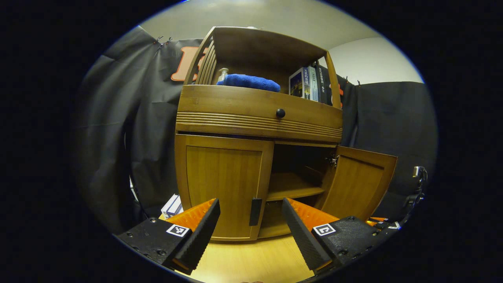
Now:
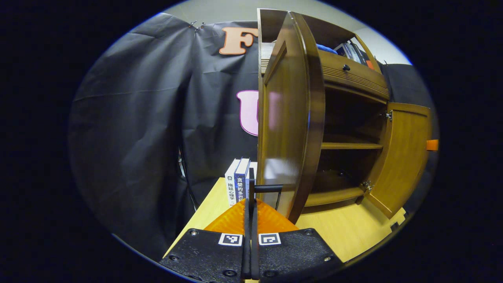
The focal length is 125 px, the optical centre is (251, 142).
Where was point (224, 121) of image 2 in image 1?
[168, 154]
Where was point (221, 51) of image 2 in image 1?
[172, 76]
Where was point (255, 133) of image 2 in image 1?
hidden
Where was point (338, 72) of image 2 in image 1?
[268, 121]
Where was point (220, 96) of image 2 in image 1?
[165, 129]
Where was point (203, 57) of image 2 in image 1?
[155, 82]
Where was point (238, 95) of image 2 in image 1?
hidden
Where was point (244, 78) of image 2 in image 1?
hidden
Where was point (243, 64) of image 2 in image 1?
hidden
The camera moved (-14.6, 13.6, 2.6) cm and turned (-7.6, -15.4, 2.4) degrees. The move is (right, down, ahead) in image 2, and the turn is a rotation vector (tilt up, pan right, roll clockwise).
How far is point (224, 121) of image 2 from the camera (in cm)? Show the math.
Match in image 1: (168, 154)
Lens distortion: too large to triangulate
Estimated depth ≈ 67.3 cm
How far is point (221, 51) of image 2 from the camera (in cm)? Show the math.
Match in image 1: (172, 76)
Lens distortion: too large to triangulate
Estimated depth ≈ 57.0 cm
